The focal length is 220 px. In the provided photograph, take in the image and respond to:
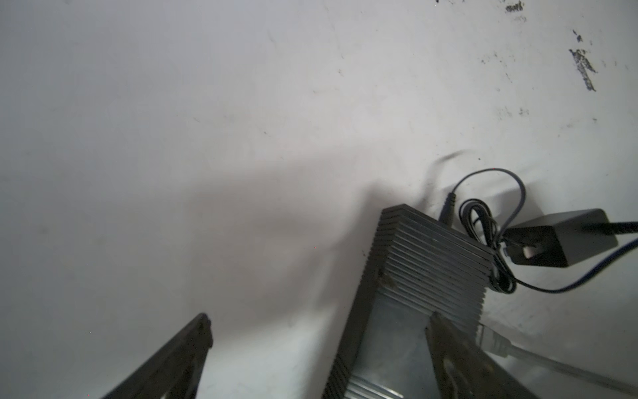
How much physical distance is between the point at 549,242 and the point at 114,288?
0.262 meters

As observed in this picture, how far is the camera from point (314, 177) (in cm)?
15.5

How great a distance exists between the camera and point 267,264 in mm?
139

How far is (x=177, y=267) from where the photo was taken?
130mm

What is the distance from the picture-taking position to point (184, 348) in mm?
76

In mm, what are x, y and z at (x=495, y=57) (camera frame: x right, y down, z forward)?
(169, -121, 211)

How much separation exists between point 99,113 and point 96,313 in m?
0.110

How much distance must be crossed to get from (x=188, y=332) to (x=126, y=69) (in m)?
0.163

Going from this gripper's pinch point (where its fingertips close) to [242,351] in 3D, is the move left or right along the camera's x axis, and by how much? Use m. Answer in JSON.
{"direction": "left", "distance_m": 0.042}

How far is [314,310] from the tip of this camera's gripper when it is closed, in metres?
0.047

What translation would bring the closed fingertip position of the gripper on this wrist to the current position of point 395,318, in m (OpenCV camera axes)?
(0.043, 0.011, 0.026)

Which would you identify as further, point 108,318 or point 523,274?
point 523,274

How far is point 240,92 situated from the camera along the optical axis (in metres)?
0.159

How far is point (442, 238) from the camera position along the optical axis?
0.134 meters

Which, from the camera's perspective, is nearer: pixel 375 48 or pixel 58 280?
pixel 58 280

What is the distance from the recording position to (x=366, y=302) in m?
0.126

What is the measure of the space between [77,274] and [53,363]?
0.040 meters

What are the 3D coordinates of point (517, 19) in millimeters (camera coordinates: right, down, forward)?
(205, -167, 228)

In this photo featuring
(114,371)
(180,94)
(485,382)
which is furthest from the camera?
(180,94)

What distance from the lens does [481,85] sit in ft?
0.659

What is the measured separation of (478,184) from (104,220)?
25.6 cm

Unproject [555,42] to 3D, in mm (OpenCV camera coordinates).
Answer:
(246, -147, 231)

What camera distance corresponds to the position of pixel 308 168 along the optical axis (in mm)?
156

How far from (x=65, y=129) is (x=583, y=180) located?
0.394m

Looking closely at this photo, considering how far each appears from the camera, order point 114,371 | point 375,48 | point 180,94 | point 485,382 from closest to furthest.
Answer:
point 485,382 → point 114,371 → point 180,94 → point 375,48

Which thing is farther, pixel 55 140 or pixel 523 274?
pixel 523 274

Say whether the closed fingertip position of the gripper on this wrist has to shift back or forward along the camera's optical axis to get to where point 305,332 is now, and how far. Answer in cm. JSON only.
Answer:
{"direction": "forward", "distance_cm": 4.1}
